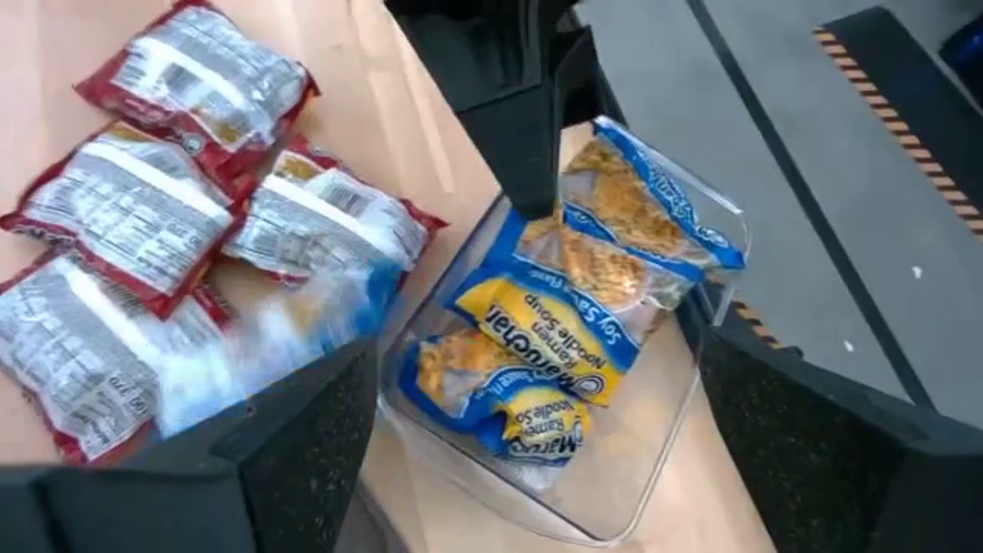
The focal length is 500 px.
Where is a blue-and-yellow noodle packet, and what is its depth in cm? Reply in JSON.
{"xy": [469, 383], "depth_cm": 28.6}
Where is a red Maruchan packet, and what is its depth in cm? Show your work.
Location: (192, 82)
Endpoints: (131, 40), (276, 137)
Size in the image = sqrt((276 - 131)^2 + (137 - 40)^2) = 174 px
Physical size: about 12.6 cm
Depth = focal length * physical size / size in the image = 500 * 12.6 / 174 = 36.2 cm
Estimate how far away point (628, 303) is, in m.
0.303
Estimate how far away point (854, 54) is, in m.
2.038
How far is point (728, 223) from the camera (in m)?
0.330
